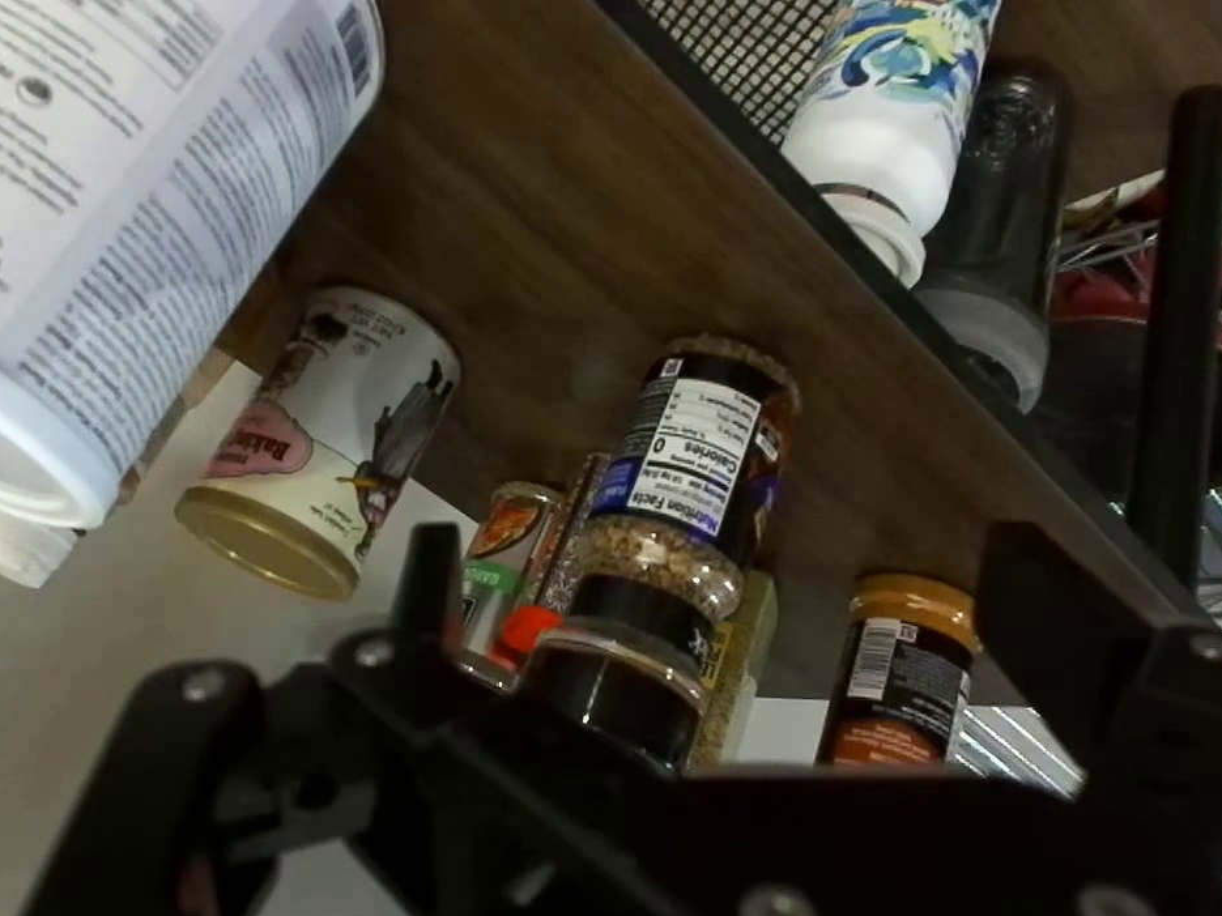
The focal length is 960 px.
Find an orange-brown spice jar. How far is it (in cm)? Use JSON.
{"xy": [897, 673], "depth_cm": 36.7}
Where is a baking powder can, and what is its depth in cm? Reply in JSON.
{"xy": [332, 430], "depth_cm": 33.3}
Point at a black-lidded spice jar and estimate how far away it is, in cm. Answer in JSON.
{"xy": [680, 450], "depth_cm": 28.5}
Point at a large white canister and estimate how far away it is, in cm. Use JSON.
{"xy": [30, 221], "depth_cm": 17.3}
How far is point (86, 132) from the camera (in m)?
0.180
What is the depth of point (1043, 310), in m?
0.508
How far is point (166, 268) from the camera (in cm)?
19.6
